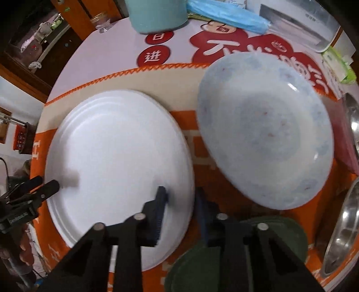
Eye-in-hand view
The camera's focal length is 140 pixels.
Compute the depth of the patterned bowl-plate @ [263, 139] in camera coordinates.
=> Approximately 12.4 cm.
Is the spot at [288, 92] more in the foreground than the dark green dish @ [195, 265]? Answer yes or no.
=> no
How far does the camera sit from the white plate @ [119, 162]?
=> I'd say 14.0 cm.
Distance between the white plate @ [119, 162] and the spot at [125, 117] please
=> It comes to 5.1 cm.
